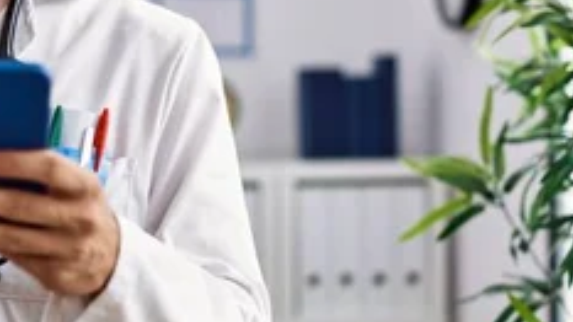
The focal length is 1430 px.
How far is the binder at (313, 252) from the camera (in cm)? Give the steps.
Opposite edges: (315, 187), (315, 318)
Real size ≈ 33.7 cm
Apparent size = 318 - 187 = 131 px
Depth = focal length · real size / apparent size = 1430 · 33.7 / 131 = 367.9 cm
